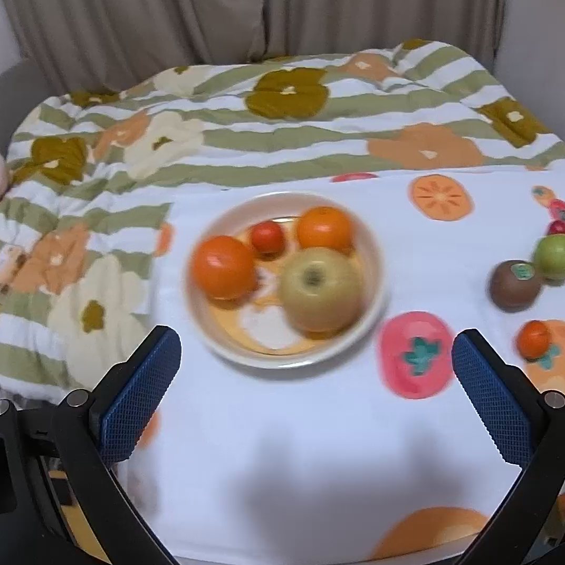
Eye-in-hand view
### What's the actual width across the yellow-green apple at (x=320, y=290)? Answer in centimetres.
The yellow-green apple at (x=320, y=290): about 7.1 centimetres.

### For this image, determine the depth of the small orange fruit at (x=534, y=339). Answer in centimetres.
Somewhere near 23.5 centimetres.

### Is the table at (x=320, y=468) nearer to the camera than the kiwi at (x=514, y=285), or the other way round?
Pretty sure it's the table.

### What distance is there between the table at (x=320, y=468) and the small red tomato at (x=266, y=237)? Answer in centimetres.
I'd say 21.8 centimetres.

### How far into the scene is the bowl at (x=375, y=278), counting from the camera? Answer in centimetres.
I'd say 29.1 centimetres.

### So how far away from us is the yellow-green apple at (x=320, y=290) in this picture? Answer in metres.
Its depth is about 0.245 metres.

